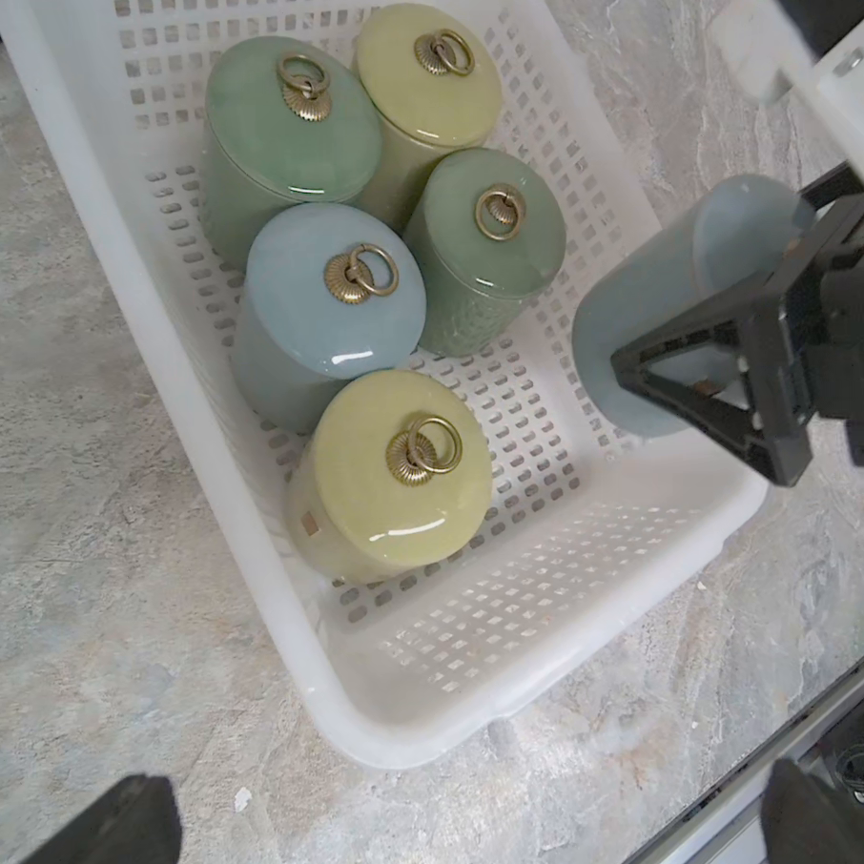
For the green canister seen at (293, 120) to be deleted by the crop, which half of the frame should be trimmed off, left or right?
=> Left.
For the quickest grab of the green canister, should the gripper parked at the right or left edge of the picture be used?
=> Left.
